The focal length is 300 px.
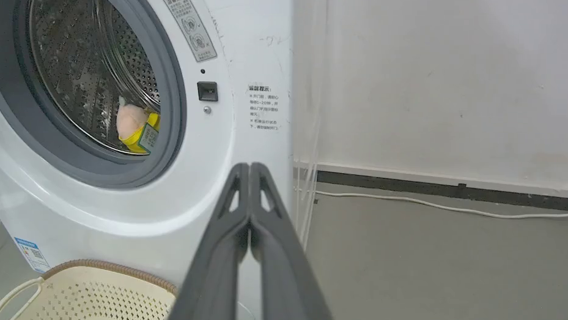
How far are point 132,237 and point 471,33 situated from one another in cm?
80.2

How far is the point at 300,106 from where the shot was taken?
32.5 cm

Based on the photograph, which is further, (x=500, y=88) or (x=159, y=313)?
(x=500, y=88)

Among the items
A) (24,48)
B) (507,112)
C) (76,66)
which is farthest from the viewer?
(507,112)

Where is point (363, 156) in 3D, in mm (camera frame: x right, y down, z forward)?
(223, -11, 901)

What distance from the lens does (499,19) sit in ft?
2.21

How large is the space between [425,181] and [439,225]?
0.13 m

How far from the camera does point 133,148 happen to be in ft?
1.67

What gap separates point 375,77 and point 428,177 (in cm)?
32.4

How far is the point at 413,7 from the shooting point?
2.263 feet

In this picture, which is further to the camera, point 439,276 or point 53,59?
point 439,276

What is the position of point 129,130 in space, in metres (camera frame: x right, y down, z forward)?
(-0.276, -0.052, 0.499)

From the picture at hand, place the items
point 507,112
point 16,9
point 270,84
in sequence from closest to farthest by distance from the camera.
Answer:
point 270,84, point 16,9, point 507,112

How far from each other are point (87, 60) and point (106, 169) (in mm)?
199

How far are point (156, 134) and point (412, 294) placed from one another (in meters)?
0.61

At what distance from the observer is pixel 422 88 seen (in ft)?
2.54

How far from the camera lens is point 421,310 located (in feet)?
2.07

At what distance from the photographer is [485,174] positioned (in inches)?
33.68

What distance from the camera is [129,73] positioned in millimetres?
513

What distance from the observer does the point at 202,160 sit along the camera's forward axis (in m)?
0.37

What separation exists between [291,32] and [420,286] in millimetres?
631

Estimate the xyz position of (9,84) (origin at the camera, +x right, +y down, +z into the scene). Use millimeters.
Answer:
(-425, -117, 400)

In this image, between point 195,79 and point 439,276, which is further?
point 439,276
